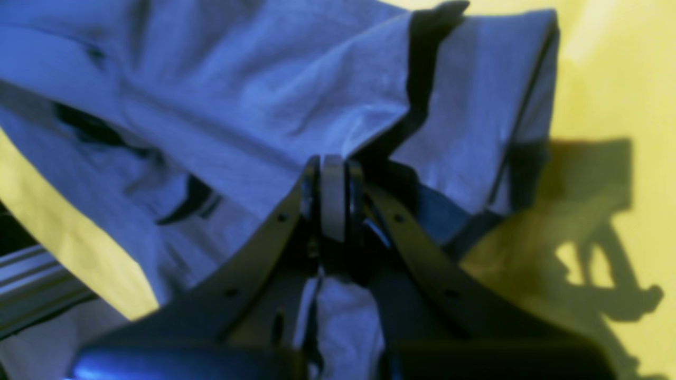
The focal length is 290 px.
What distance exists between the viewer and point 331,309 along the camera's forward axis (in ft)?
0.655

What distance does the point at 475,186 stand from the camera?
0.130 m

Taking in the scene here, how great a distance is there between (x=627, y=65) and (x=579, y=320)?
0.120m

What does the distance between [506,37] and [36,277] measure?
1.510 ft

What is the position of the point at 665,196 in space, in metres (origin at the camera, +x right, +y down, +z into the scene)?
(0.140, 0.003, 0.121)

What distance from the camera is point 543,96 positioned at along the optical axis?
12.2 centimetres

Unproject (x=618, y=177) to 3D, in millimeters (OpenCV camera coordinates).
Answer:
(122, -6, 125)

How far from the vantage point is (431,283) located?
0.199 ft

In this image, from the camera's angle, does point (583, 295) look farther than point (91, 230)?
No

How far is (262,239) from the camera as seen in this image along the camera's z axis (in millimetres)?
75

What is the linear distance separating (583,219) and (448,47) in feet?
0.331

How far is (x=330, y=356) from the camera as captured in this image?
20.6 centimetres

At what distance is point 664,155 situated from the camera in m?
0.118

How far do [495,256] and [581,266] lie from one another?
0.038m

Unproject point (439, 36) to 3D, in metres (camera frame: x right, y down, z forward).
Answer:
(0.042, -0.065, 0.122)

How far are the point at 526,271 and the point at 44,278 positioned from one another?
45.2 cm

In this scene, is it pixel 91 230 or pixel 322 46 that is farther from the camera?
pixel 91 230

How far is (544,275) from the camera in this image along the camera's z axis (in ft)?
0.478

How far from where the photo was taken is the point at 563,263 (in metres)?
0.141

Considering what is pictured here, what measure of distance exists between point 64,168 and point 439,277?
332 mm
